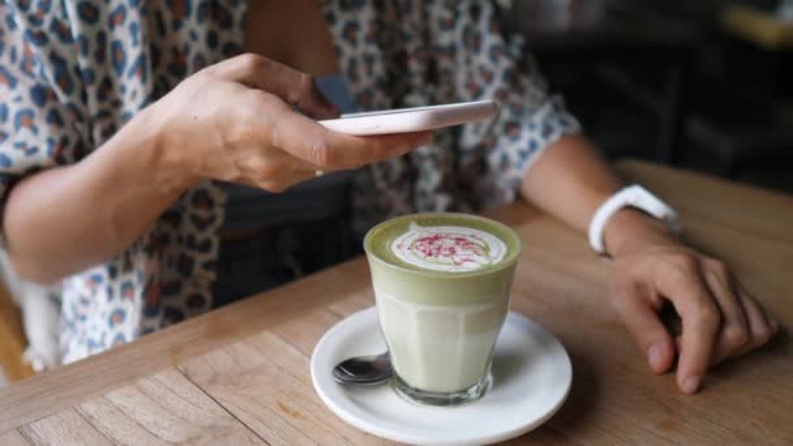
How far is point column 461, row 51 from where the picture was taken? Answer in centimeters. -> Around 95 cm
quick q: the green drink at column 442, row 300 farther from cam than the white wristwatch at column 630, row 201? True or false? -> False
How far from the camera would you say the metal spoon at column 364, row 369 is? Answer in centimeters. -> Around 59 cm
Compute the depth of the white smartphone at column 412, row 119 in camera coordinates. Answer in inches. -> Around 21 in
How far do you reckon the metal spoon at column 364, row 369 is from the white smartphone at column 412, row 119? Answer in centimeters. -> Around 15 cm
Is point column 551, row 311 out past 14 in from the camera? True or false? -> True
